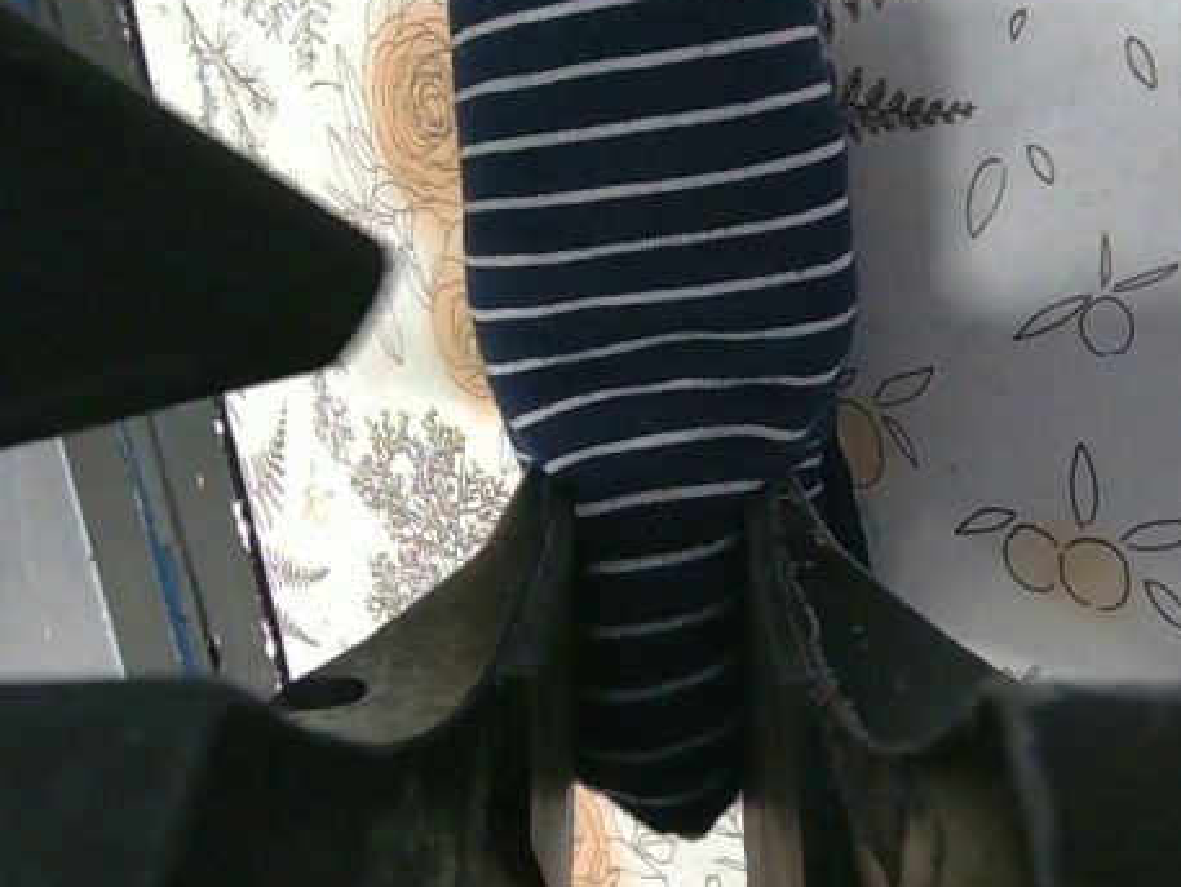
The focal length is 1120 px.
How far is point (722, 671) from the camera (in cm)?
12.7
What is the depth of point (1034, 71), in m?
0.13
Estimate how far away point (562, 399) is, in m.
0.13
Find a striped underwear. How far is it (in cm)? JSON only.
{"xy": [652, 208], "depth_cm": 12.2}
